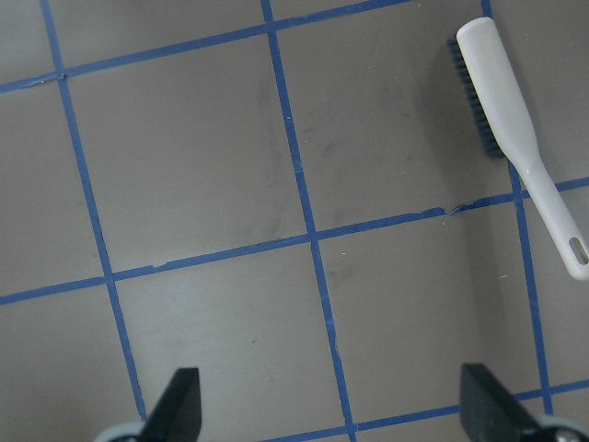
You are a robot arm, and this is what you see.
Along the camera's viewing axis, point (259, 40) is 0.471 metres out.
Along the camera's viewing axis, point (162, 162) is 0.487 metres out.
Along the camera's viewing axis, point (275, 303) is 0.504 metres out.
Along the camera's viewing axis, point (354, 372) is 0.512 metres out.
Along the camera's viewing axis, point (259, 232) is 0.495 metres out.
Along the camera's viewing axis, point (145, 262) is 0.500 metres out.
